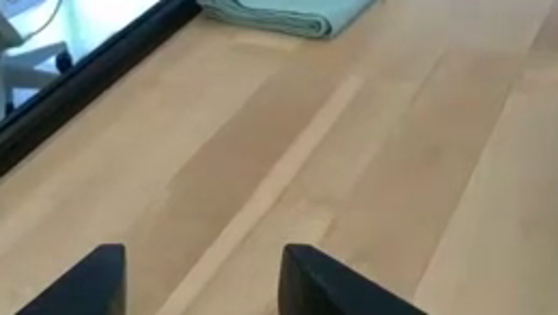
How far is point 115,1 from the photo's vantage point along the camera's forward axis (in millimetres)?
2860

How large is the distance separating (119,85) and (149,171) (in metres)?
0.110

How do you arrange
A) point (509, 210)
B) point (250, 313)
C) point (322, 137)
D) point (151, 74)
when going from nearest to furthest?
point (250, 313), point (509, 210), point (322, 137), point (151, 74)

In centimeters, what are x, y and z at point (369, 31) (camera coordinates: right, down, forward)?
(6.1, -8.9, 51.5)

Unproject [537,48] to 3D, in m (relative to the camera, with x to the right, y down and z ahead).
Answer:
(0.158, -0.069, 0.477)

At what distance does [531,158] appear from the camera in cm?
38.5

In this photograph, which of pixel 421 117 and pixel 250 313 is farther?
pixel 421 117

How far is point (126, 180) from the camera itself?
0.391 meters

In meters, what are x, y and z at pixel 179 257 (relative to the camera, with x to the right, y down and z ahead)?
(-0.049, 0.049, 0.336)

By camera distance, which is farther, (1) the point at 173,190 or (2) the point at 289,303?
(1) the point at 173,190

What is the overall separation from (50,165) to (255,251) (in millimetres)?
150

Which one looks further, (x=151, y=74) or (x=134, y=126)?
(x=151, y=74)

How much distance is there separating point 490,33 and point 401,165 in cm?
15.9

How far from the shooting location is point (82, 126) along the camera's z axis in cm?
44.0

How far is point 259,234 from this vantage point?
1.139 feet

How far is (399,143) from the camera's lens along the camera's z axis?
403mm

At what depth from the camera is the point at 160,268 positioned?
330 mm

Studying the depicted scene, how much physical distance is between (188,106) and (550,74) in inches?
8.57

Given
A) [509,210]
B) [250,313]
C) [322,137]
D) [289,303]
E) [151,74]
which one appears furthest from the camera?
[151,74]

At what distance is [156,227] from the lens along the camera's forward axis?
1.166ft

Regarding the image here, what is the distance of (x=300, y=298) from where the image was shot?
9.5 cm

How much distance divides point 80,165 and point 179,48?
0.489ft

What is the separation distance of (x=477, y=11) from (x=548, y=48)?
0.068m
